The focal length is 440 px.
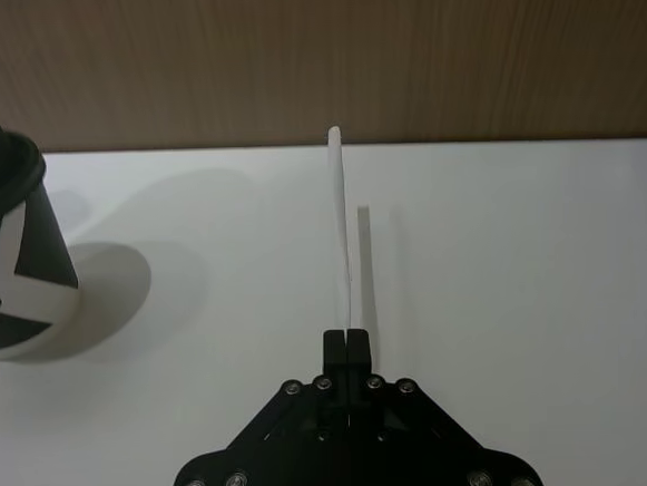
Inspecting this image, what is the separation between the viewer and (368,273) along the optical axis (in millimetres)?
234

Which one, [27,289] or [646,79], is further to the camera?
[646,79]

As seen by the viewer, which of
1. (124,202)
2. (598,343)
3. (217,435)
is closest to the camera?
(217,435)

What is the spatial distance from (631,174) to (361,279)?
0.684 feet

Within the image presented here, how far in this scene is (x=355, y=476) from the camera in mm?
102

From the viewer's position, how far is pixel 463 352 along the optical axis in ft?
0.684

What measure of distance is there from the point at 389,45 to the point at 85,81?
0.230 m

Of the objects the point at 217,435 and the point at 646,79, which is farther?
the point at 646,79

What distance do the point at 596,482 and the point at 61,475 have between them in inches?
8.37

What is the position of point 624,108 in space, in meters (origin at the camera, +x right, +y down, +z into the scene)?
(0.246, -0.110, 0.362)

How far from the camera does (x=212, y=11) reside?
11.60 inches

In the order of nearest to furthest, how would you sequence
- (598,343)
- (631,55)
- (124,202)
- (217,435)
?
(217,435)
(598,343)
(124,202)
(631,55)

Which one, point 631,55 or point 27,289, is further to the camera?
point 631,55

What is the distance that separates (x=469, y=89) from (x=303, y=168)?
0.501 feet

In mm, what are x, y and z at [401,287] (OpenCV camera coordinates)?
(40, 23, 229)

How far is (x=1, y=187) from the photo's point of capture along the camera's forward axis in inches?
6.96

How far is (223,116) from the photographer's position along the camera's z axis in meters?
0.354

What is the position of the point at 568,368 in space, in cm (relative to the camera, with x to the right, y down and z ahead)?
(11.6, 5.9, 20.8)

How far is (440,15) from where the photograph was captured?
0.309 metres

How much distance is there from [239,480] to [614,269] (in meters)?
0.236

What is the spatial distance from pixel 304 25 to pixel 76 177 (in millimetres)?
194

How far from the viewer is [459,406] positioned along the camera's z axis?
19.4 centimetres

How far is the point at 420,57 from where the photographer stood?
1.083 ft
